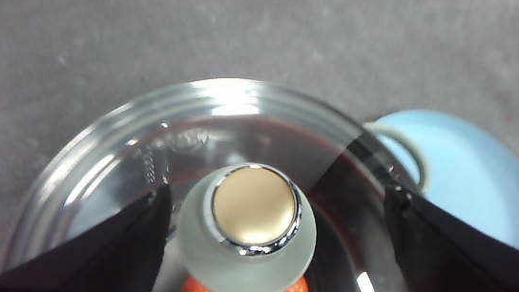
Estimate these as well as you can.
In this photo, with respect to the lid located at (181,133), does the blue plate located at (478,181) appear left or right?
Right.
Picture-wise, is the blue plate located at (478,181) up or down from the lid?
Down.
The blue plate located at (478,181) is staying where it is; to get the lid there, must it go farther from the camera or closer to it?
Farther.
